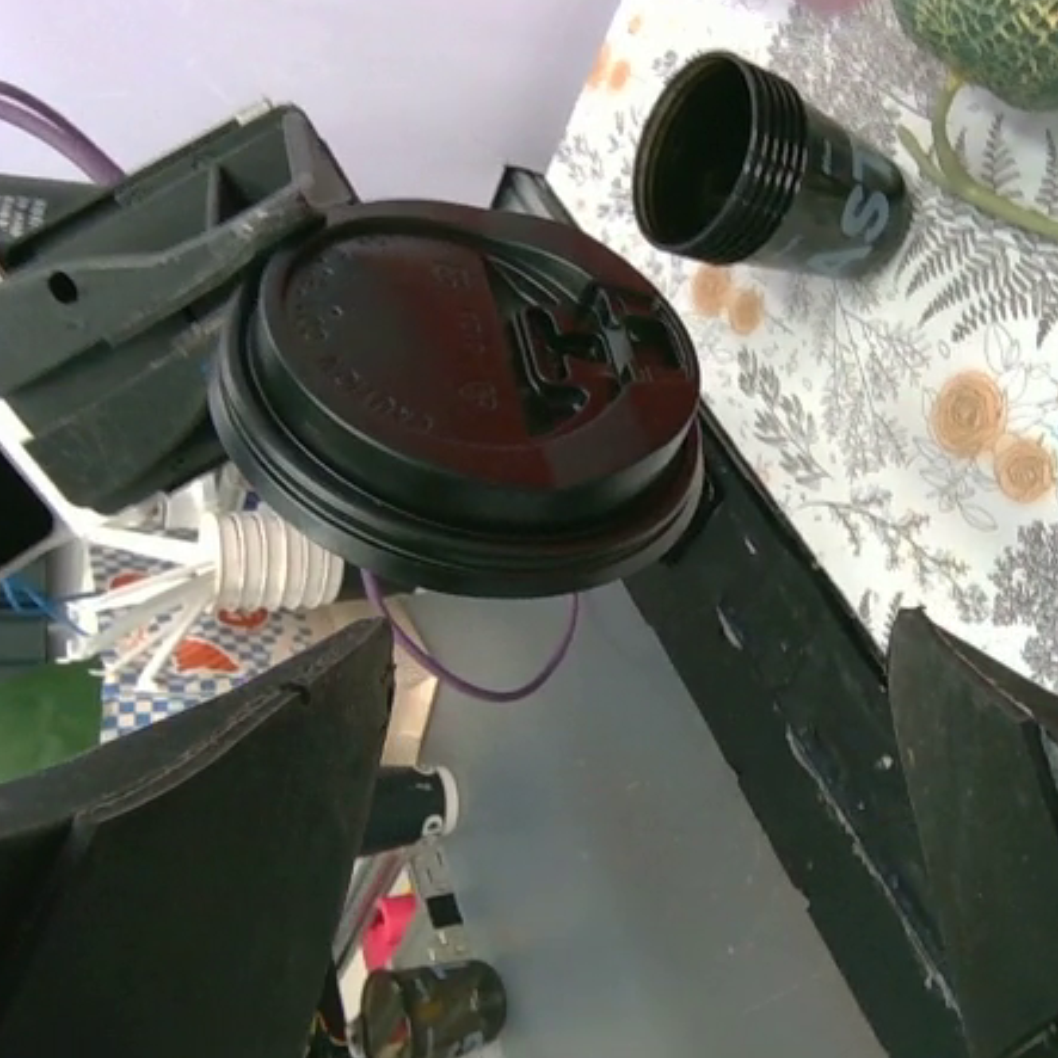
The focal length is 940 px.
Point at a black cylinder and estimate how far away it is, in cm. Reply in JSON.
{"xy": [748, 177], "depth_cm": 39.0}
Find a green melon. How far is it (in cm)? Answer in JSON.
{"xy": [1049, 17], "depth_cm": 31.7}
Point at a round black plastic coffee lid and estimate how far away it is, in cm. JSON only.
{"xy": [450, 388], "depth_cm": 15.4}
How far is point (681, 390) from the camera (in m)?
0.17
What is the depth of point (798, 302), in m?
0.53
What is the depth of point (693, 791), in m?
0.58
